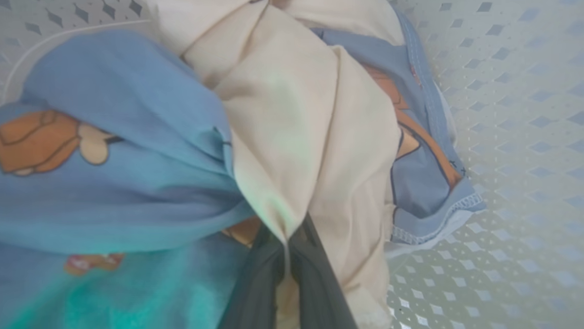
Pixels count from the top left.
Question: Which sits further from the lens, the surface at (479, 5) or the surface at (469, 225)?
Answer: The surface at (469, 225)

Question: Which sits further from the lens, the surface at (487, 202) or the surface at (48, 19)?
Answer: The surface at (487, 202)

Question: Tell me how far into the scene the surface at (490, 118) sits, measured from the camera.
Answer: 127 millimetres

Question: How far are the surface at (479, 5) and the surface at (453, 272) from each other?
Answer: 138 millimetres

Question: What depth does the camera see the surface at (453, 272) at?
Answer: 144 millimetres

